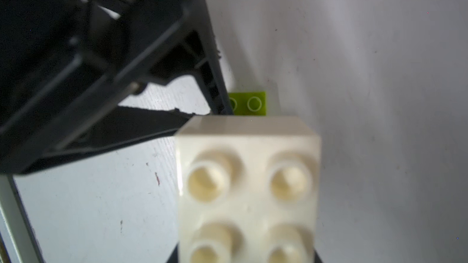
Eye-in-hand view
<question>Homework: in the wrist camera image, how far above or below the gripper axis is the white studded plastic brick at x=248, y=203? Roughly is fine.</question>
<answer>Up by 4cm</answer>
